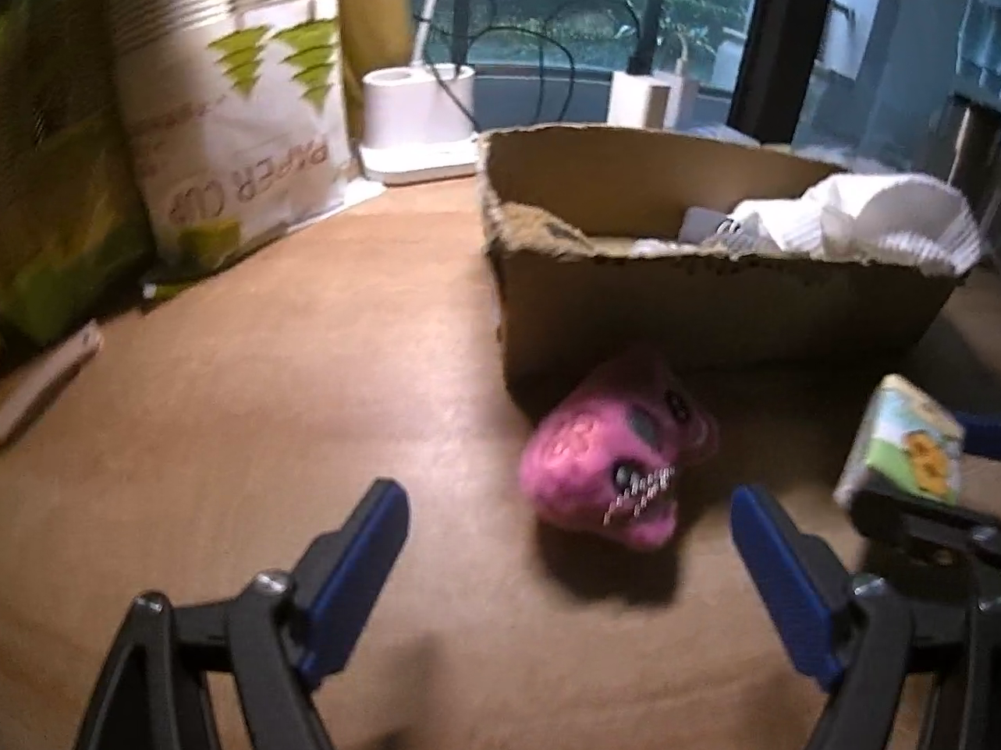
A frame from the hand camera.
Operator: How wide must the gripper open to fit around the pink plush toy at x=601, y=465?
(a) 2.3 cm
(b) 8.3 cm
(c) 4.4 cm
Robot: (c) 4.4 cm
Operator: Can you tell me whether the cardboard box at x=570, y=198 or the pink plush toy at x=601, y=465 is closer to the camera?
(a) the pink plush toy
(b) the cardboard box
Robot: (a) the pink plush toy
